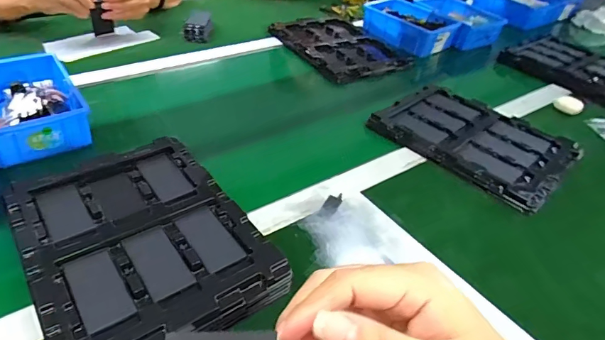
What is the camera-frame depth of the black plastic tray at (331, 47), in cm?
91.3
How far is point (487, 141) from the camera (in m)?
0.65
